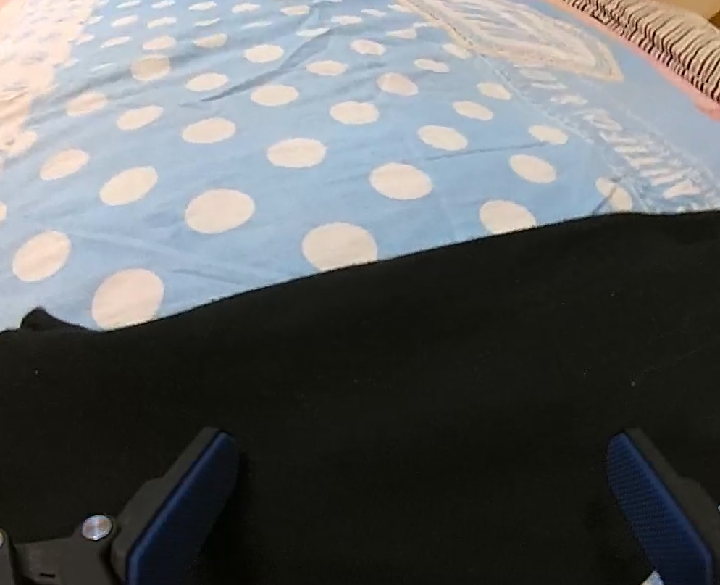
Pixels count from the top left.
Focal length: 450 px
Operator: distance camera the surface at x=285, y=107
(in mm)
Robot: 255 mm.
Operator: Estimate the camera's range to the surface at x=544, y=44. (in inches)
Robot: 18.0 in.
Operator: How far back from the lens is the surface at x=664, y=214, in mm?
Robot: 221 mm.
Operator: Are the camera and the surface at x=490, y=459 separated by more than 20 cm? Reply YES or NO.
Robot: NO.
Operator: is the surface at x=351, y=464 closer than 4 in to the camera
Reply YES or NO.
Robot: NO.
